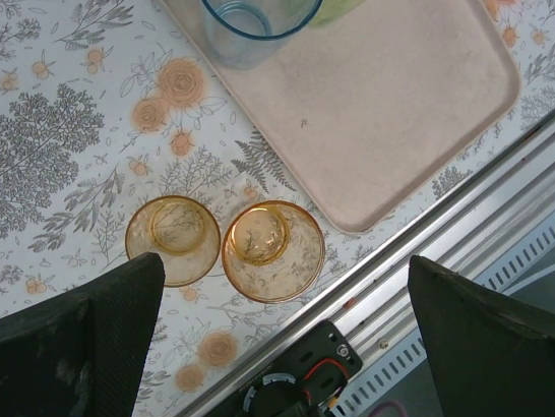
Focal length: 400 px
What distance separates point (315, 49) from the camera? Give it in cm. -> 39.2 centimetres
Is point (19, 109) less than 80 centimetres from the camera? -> yep
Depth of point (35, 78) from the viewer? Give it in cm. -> 35.0 centimetres
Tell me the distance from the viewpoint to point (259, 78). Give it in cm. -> 38.5 centimetres
